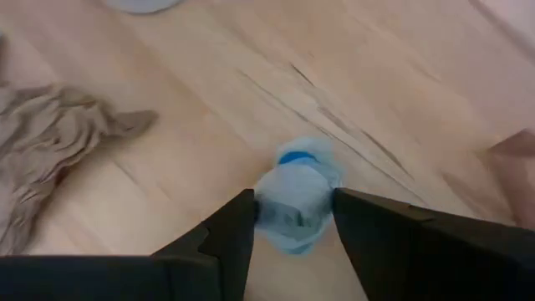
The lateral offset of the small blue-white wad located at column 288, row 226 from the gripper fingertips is 0.3cm left.
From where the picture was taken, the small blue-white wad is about 10.6cm away.
